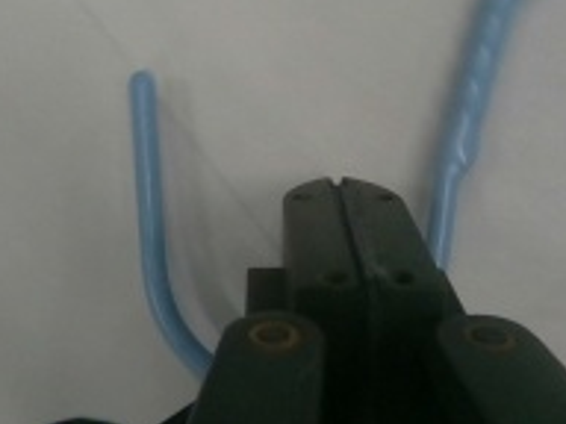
How far away does the surface at (313,201) sit from the point where this was shot? A rough figure will do.
It's roughly 0.10 m from the lens.
Where along the depth axis is the surface at (260,83), counting from the camera? A rough figure will do.
0.11 m from the camera.
distance camera the surface at (428,13)
A rough figure will do.
Roughly 0.11 m from the viewpoint.
How much distance separates the camera from the surface at (384,107)? A rough figure will do.
The surface at (384,107) sits about 0.11 m away.
